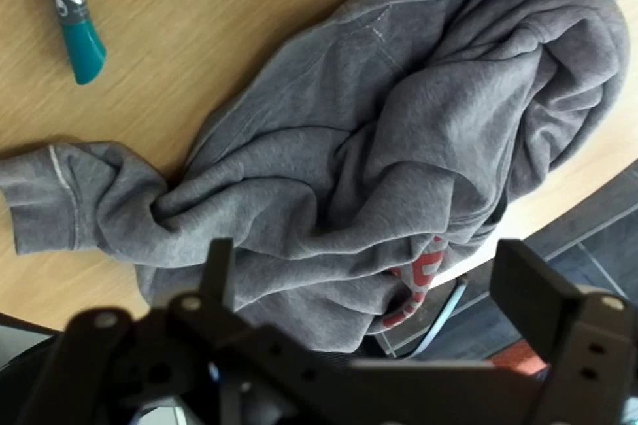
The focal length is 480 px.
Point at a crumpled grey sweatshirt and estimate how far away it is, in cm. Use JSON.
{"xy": [321, 161], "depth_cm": 38.5}
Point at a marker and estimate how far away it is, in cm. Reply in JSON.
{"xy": [75, 26], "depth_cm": 25.8}
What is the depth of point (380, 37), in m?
0.331
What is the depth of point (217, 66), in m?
0.322
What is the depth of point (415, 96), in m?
0.339
